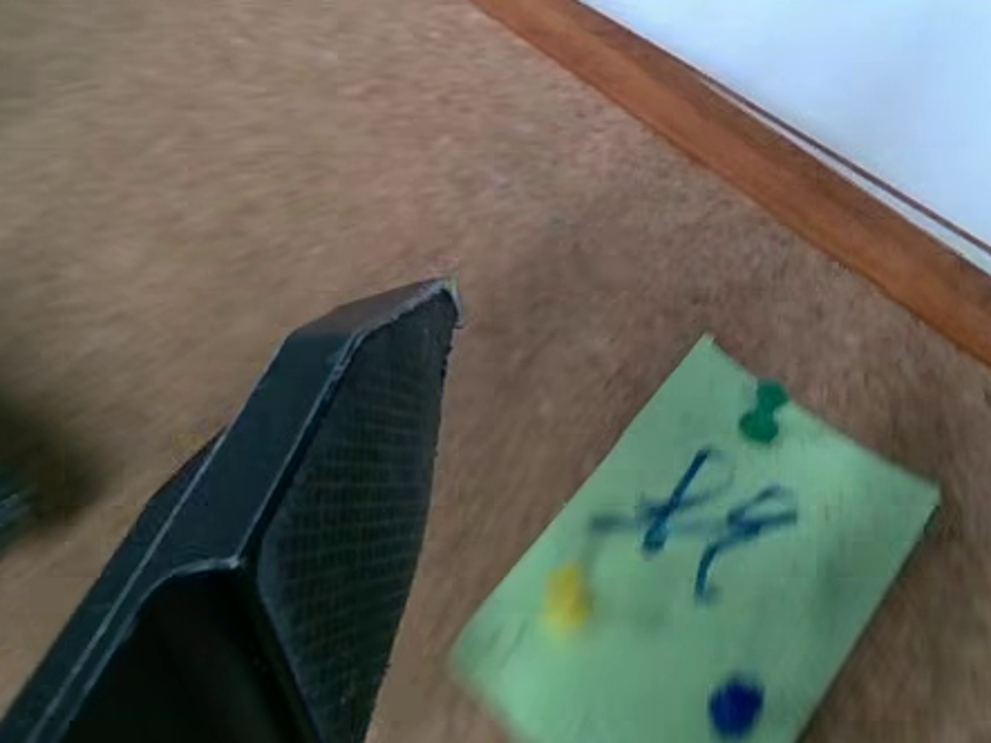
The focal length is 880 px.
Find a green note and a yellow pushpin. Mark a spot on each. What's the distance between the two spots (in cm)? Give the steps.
Green note: pixel (799, 522), depth ≈ 15.4 cm
Yellow pushpin: pixel (564, 603), depth ≈ 14.4 cm
Offset in the image plane ≈ 4.2 cm
Depth offset = 15.4 − 14.4 = 1.0 cm
Distance = √(offset in the image plane² + depth offset²) = √(4.2² + 1.0²) = 4.3 cm
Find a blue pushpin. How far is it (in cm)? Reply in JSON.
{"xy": [734, 708], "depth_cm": 13.7}
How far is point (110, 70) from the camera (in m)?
0.207
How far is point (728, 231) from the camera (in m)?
0.191
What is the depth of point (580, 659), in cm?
14.0
